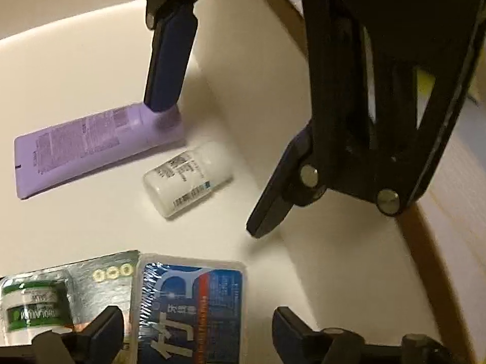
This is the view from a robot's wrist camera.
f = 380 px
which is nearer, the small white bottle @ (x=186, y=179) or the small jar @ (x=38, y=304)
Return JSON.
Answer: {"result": "small jar"}
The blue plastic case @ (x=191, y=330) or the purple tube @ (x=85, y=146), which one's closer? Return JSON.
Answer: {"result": "blue plastic case"}
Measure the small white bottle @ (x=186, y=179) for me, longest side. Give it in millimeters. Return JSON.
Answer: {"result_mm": 53}
